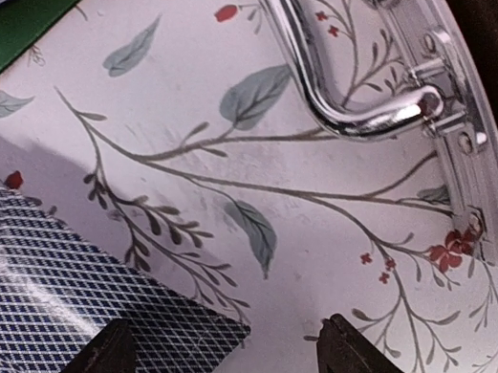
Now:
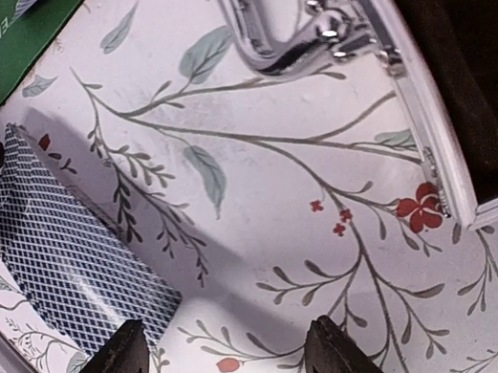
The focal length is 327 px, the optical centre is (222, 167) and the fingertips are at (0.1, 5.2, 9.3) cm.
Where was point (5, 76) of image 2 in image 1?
out of view
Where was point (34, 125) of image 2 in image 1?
out of view
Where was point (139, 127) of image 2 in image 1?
[162, 175]
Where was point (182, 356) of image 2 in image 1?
out of view
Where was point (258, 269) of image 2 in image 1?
[306, 322]
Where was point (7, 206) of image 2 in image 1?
out of view
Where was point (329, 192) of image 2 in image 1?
[377, 245]
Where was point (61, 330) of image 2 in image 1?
out of view
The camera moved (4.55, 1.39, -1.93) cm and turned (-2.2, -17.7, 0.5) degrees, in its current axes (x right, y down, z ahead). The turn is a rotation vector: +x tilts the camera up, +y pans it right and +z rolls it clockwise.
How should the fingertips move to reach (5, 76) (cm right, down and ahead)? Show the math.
In image 1: out of view, so can't triangulate
Depth ≈ 15.8 cm
Right of the camera ≈ -12.8 cm
Down from the camera ≈ -5.4 cm
Offset = (right, down, depth) − fingertips = (-12.8, -5.4, 15.8) − (0.1, 5.2, 9.3) = (-12.9, -10.6, 6.5) cm
Is that point where the fingertips would close? no
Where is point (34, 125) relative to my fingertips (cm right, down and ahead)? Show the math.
In image 1: out of view, so can't triangulate
Depth ≈ 15.0 cm
Right of the camera ≈ -9.8 cm
Down from the camera ≈ -2.2 cm
Offset = (right, down, depth) − fingertips = (-9.8, -2.2, 15.0) − (0.1, 5.2, 9.3) = (-9.9, -7.4, 5.7) cm
Is that point where the fingertips would close? no
